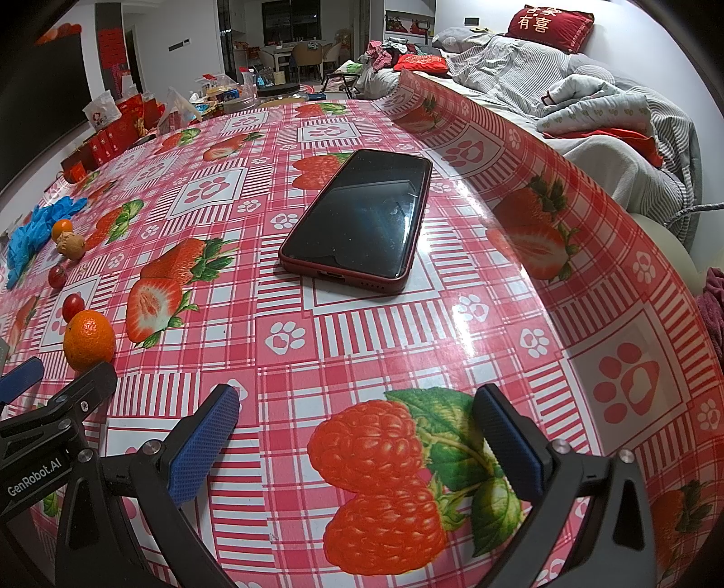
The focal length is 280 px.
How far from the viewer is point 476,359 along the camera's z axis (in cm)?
12.6

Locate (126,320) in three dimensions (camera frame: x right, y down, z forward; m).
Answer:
(-0.152, 0.007, 0.138)

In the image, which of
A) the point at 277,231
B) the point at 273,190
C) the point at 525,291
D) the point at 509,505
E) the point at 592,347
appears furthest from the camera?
the point at 273,190

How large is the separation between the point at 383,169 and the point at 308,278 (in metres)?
0.124

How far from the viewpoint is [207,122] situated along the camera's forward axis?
377mm

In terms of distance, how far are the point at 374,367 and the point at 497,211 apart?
0.532 ft

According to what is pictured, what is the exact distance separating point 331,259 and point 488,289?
0.094m

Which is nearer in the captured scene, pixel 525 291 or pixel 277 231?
pixel 525 291

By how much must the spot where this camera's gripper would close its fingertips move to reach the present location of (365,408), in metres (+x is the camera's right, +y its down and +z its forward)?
(0.003, 0.006, -0.016)

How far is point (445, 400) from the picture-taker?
114 mm

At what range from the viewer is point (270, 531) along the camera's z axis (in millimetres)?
80

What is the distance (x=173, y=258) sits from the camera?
167mm

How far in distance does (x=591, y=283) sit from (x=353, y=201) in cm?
17.1

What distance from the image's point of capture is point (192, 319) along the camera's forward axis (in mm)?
139

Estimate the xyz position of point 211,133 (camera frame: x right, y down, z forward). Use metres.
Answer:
(-0.238, -0.292, 0.350)

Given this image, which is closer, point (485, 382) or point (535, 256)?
point (485, 382)

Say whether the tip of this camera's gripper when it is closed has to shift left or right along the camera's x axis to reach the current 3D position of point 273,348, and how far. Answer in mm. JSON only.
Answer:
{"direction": "left", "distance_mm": 41}

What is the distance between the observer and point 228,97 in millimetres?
747

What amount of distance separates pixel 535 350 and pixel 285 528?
147mm

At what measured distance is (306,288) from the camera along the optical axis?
6.04 inches

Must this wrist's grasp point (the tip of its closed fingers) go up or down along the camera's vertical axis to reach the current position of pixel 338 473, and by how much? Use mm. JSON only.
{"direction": "down", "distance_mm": 29}

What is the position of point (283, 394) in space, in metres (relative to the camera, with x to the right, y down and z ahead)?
(-0.032, 0.038, 0.117)

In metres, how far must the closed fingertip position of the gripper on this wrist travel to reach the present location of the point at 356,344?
0.020

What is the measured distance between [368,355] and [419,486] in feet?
0.209

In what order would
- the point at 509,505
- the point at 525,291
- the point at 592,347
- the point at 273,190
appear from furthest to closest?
the point at 273,190
the point at 525,291
the point at 592,347
the point at 509,505

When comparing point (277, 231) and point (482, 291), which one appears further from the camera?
point (277, 231)

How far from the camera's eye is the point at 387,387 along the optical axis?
119 millimetres
